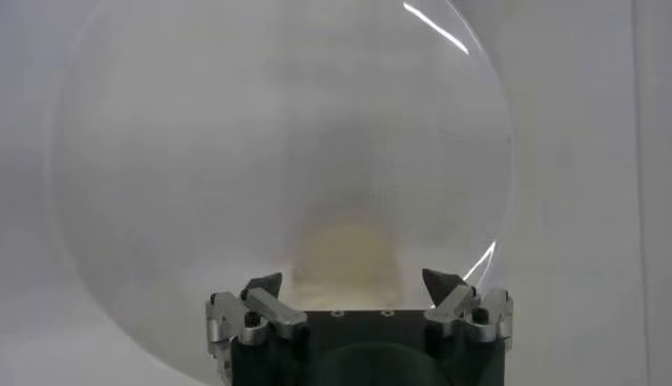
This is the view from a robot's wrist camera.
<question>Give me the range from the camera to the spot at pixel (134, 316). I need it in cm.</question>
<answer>22.5 centimeters</answer>
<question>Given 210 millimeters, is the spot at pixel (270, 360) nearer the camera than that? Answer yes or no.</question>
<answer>yes</answer>
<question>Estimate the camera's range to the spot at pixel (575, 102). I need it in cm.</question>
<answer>29.8 centimeters</answer>
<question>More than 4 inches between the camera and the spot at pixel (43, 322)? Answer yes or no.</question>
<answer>yes</answer>
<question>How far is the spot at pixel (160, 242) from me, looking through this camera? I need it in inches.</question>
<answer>9.0 inches</answer>
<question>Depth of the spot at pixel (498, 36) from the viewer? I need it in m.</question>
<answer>0.283 meters</answer>
